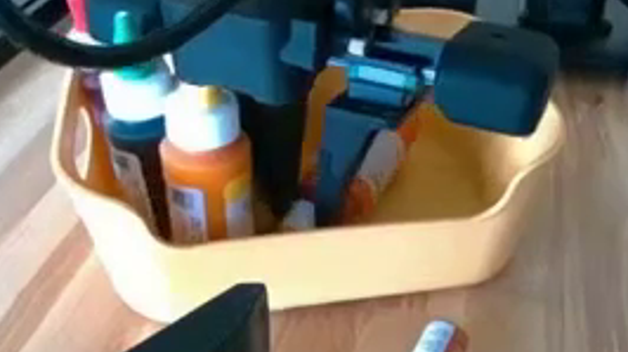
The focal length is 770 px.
Q: If I'm looking through this camera, how far away is pixel (64, 270)?
a: 14 in
b: 9 in
A: a
Q: What is the depth value of pixel (234, 298)?
a: 4 in
b: 8 in
c: 28 in
d: 15 in
A: a
Q: depth from camera for pixel (534, 159)
a: 2 in
b: 13 in
c: 4 in
d: 7 in
A: b
Q: Pixel (615, 287) is how far from the camera?
a: 14 in
b: 10 in
A: a
